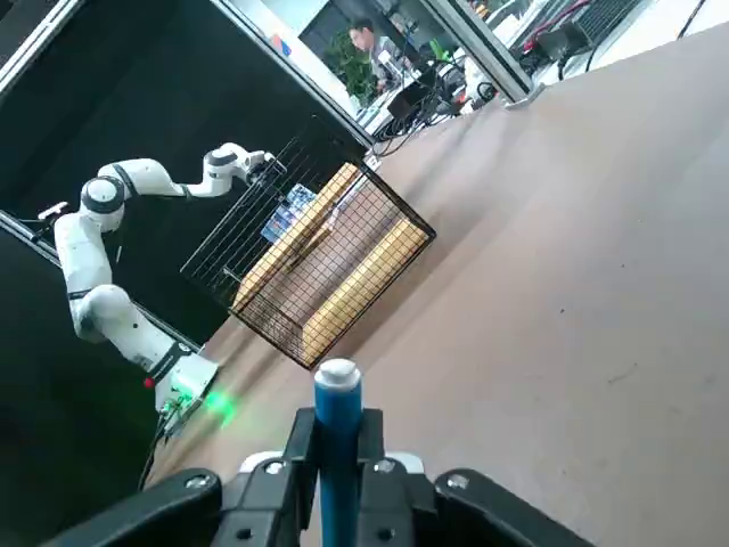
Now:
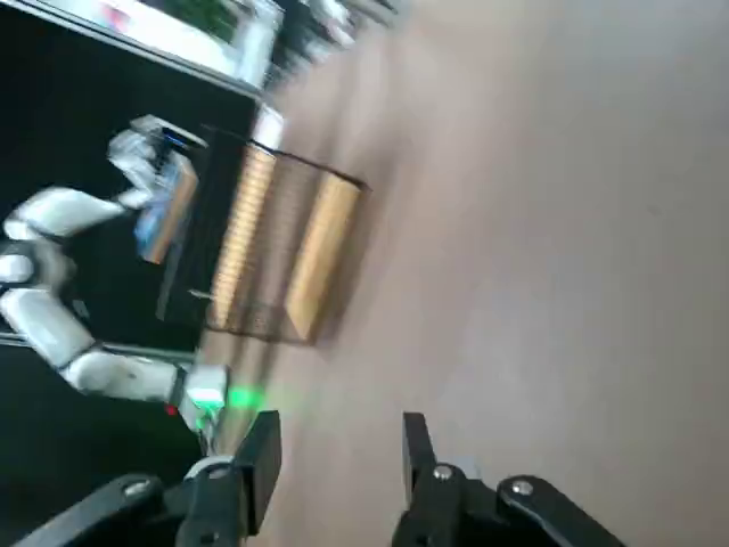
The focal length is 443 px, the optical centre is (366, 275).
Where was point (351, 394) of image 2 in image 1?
hidden
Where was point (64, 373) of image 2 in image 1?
[74, 302]
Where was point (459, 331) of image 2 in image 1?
[481, 405]
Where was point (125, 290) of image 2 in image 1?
[167, 256]
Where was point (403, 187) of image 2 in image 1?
[474, 247]
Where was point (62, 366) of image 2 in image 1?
[75, 295]
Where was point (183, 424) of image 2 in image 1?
[153, 401]
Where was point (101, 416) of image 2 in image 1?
[85, 358]
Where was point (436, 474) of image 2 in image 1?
on the gripper
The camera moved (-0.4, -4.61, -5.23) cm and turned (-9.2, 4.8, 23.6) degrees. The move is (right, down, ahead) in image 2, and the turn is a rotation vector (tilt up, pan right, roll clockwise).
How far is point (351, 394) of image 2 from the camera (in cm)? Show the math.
Same point in image 1: hidden, so can't triangulate
Depth ≈ 60.7 cm
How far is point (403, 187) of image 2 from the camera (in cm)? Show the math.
Same point in image 1: (474, 247)
Lens distortion: small
Corrected for the turn = (474, 247) rotated by (9.2, -4.8, -23.6) degrees = (404, 143)
Disparity in y = 143 - 187 = -44 px
Pixels from centre = 143 - 275 = -132 px
Depth = (focal length · move down - pixels from centre · move ahead) / disparity = (443 · (-4.61) - (-132) · (-5.23)) / (-44) = (-2042.23 - 690.36) / (-44) = -2732.59 / (-44) = 62.1 cm
